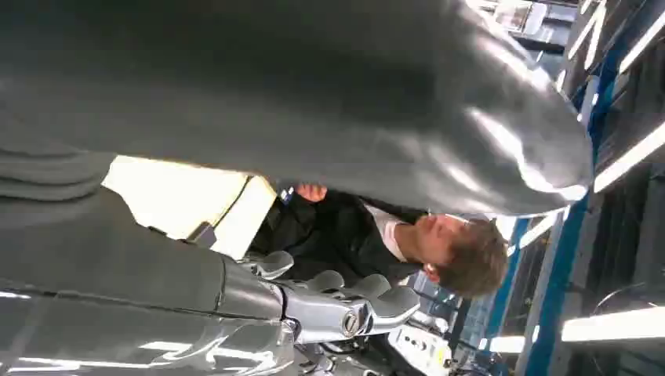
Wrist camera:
| depth difference (pixel (389, 359) farther than pixel (233, 251)) | 1284 millimeters |
| pixel (132, 197) depth value | 482 millimeters |
| pixel (389, 359) to pixel (233, 251) straight line | 1645 millimeters |
